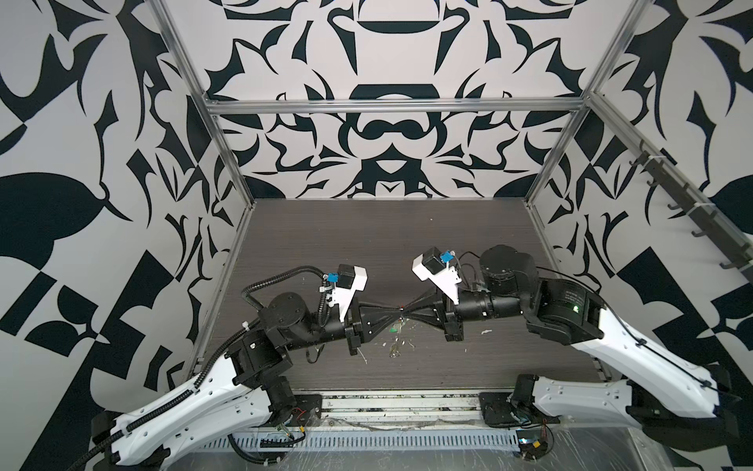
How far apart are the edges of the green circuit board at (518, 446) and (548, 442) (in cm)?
7.6
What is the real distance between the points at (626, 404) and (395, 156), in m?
0.912
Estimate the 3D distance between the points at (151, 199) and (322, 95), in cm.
56.1
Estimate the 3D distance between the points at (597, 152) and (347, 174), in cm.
83.4
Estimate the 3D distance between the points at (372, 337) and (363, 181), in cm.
80.6
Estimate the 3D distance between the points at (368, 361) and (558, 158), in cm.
96.9
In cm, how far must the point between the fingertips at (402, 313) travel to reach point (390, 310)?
2.4
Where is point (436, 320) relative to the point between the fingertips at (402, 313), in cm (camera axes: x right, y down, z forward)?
5.6, 0.5, -2.8
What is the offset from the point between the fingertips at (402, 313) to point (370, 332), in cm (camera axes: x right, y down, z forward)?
-5.8, 3.0, -1.5
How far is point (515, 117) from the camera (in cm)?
100.4
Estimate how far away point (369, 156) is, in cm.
111.4
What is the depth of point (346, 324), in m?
0.487
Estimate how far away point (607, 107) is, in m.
0.852
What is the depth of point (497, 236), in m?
1.128
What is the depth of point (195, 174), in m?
0.922
